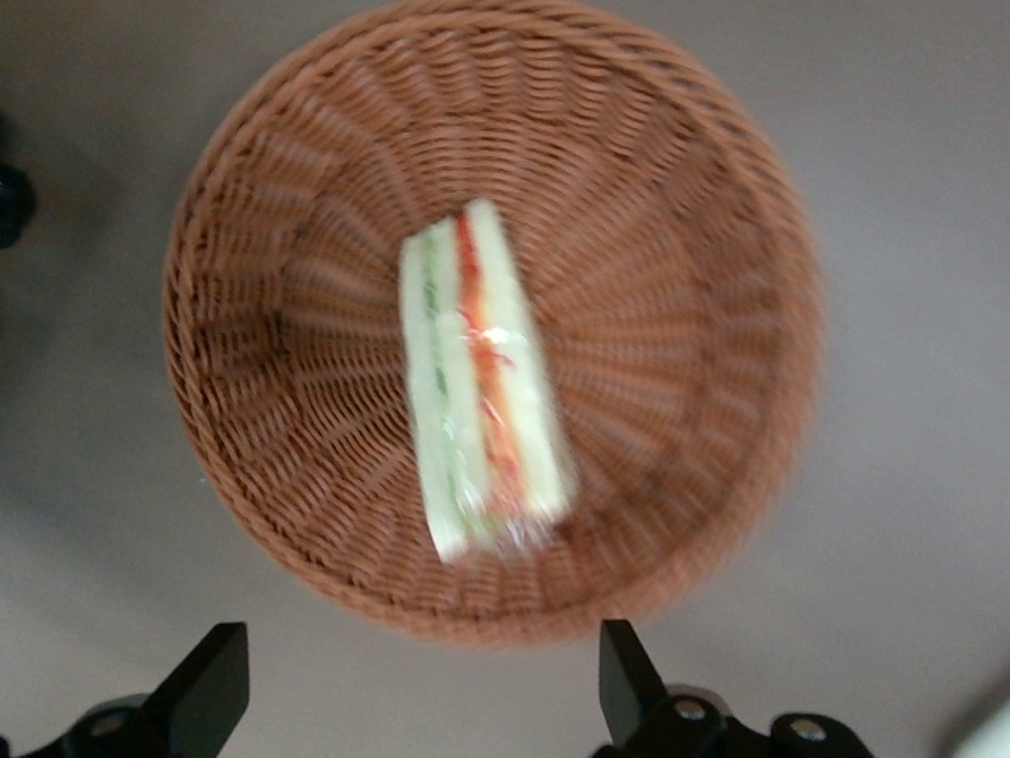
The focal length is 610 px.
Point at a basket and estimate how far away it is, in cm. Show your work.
Pixel: (654, 220)
Edges: (166, 322), (819, 322)
Apparent span = 819 - 166 = 653 px
True span ≈ 28.8 cm
Distance = focal length × true span / apparent span = 610 × 28.8 / 653 = 26.9 cm
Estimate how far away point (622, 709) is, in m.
0.122
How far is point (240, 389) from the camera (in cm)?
30.2
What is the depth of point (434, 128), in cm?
28.5
